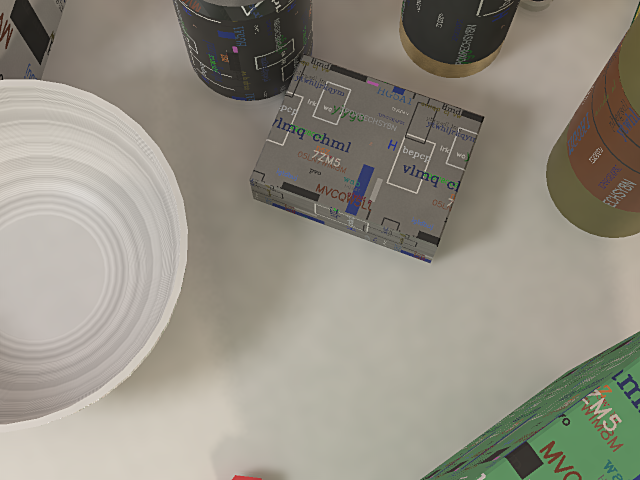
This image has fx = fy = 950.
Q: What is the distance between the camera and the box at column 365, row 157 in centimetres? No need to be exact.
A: 42 centimetres
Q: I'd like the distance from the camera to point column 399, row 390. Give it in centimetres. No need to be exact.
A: 43 centimetres
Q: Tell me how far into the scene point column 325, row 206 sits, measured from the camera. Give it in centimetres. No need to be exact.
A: 42 centimetres
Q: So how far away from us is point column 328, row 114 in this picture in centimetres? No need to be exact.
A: 43 centimetres
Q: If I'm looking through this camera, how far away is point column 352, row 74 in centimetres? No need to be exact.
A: 44 centimetres
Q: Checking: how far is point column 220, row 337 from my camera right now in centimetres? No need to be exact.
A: 43 centimetres
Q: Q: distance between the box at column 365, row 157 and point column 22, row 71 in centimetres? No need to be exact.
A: 17 centimetres
